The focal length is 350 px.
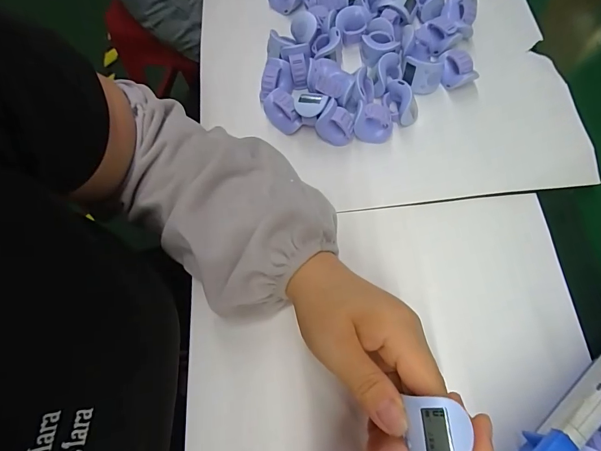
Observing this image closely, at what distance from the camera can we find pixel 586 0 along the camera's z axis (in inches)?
49.96

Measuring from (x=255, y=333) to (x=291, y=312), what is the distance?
3.3cm

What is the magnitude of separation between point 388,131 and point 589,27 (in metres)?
1.583

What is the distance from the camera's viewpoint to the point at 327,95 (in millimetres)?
323

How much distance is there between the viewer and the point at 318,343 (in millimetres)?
201

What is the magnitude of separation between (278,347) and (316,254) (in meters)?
0.092

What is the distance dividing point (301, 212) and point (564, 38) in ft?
5.788

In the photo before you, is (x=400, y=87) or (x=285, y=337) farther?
(x=400, y=87)

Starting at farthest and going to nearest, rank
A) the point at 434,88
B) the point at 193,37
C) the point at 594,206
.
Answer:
the point at 594,206 > the point at 193,37 > the point at 434,88

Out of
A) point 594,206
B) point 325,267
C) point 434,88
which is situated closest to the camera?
point 325,267

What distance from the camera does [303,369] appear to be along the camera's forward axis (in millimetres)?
281

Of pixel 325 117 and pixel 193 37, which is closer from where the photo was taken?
pixel 325 117

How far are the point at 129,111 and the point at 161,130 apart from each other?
0.025m

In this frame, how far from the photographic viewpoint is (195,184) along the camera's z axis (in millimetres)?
260

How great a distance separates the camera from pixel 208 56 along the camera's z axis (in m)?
0.734

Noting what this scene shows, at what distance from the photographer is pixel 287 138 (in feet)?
1.169

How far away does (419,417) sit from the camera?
0.176m

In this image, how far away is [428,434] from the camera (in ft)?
0.566

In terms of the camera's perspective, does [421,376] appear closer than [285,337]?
Yes

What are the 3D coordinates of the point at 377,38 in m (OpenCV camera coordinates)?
(0.079, -0.190, 0.356)

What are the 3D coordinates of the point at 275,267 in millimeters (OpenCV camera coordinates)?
(-16, 28, 237)

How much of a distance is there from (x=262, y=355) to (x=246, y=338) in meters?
0.019

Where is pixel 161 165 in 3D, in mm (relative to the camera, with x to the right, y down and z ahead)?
(-103, -45, 272)
